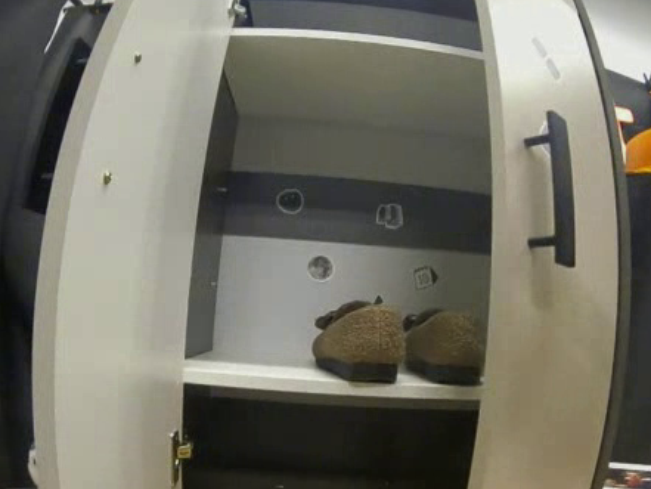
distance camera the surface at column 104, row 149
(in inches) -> 9.9 inches.
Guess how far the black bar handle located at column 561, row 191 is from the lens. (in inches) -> 14.6 inches.
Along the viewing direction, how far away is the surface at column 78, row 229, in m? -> 0.229 meters.
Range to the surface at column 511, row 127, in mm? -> 378 millimeters.
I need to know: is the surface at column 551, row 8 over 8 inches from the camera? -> Yes.
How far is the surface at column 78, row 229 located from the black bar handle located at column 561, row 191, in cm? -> 36.4 centimeters.
